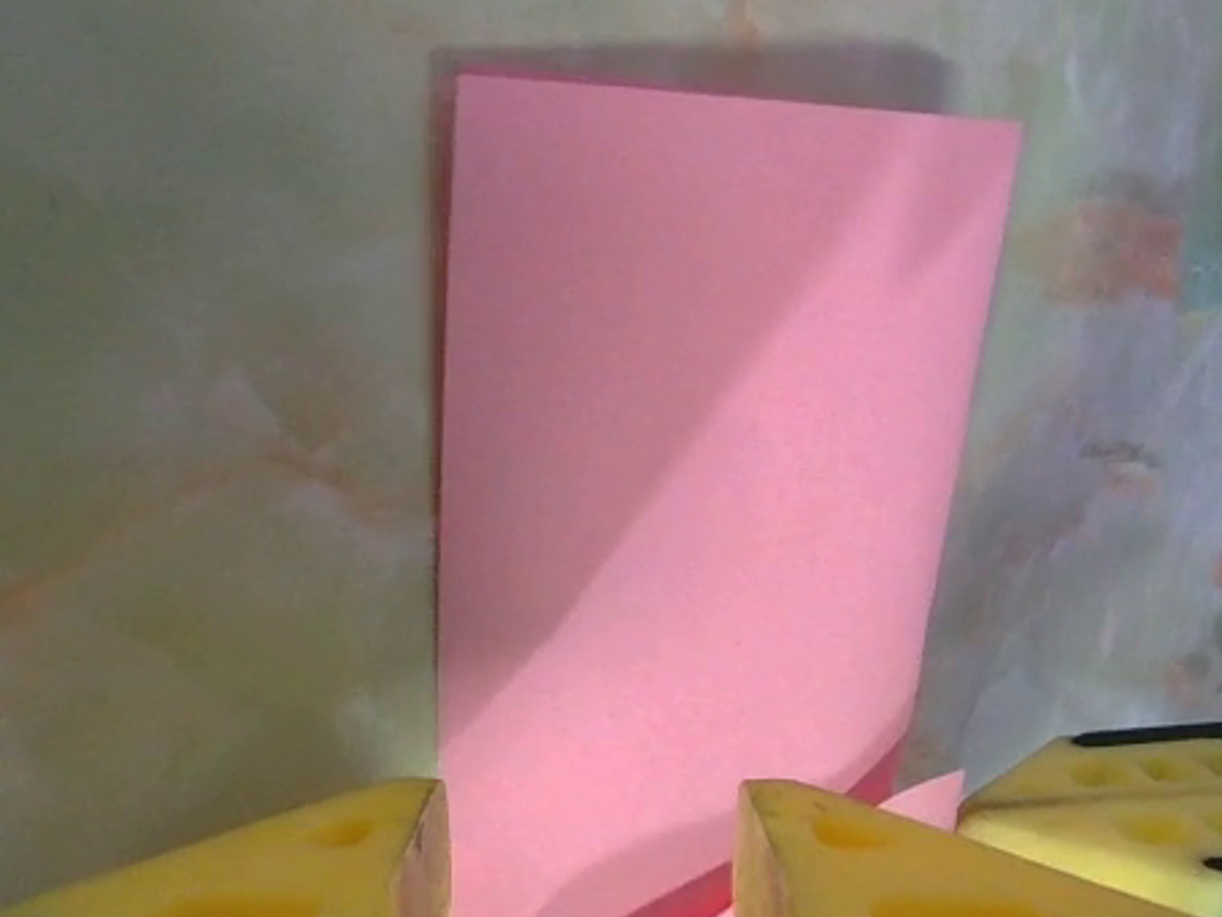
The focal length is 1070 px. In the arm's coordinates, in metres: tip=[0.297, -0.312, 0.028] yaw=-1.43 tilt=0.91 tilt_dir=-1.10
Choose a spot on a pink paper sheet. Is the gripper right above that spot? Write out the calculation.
Pink paper sheet: pixel (720, 298)
Where the gripper would land: (475, 710)
Error right in the image ≈ 0.038 m
Error up in the image ≈ 0.037 m
Image right, in the arm's axes = (cos(yaw), sin(yaw)) = (cos(-1.43), sin(-1.43)) = (0.140, -0.990)
Image up, in the arm's axes = (-sin(yaw), cos(yaw)) = (0.990, 0.140)
Move = error right × image right + error up × image up = 0.038 × (0.140, -0.990) + 0.037 × (0.990, 0.140) = (0.042, -0.032) m
Goal = tip + move = (0.297, -0.312) + (0.042, -0.032) = (0.339, -0.344) m
Length of the move = √(0.042² + (-0.032)²) = 0.053 m
Lined up (within 0.02 m)? 0.053 ≥ 0.02, so no
